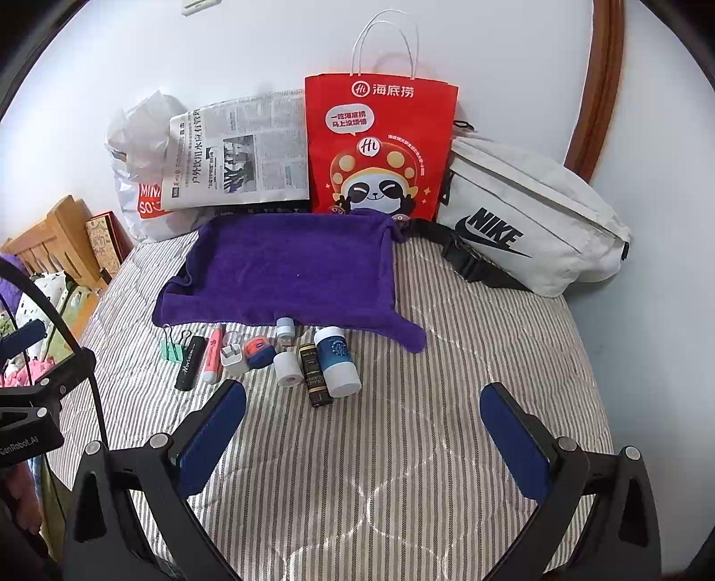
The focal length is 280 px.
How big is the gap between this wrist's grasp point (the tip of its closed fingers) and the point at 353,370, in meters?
0.162

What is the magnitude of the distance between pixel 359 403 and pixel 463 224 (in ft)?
1.105

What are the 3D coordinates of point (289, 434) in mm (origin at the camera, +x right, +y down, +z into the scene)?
(-78, 139, 263)

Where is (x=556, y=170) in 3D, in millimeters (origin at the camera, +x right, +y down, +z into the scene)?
(284, -196, 296)

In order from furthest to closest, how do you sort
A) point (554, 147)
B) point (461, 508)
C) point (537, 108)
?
1. point (554, 147)
2. point (537, 108)
3. point (461, 508)

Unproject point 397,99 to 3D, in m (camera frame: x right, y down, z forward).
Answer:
(0.053, -0.303, 0.326)

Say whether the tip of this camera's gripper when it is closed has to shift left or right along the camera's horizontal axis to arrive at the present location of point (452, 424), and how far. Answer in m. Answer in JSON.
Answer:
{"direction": "right", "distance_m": 0.099}

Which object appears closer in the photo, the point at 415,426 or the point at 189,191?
the point at 415,426

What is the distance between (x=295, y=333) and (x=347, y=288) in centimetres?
10.0

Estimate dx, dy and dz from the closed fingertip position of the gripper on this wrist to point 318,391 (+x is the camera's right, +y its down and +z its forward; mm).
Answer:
(-49, 59, 159)

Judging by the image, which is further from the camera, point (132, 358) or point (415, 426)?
point (132, 358)

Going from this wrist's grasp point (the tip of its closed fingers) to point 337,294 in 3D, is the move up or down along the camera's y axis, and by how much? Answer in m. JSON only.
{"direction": "up", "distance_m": 0.049}

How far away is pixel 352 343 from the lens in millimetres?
339

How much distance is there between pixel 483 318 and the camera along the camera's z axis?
0.369 m

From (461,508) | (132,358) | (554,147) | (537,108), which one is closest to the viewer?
(461,508)

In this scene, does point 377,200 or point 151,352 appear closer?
point 151,352

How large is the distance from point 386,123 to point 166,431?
1.717 feet

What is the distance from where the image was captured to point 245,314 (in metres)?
0.336

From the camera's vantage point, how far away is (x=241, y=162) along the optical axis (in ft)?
1.315

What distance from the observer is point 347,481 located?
23.3cm

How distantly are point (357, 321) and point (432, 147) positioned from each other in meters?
0.296

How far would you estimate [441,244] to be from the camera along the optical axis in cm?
47.1

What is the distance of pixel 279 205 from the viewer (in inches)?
19.29

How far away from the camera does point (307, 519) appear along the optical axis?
204 mm

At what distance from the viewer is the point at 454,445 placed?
0.846ft

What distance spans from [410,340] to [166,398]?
0.323m

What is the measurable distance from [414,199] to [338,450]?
1.333ft
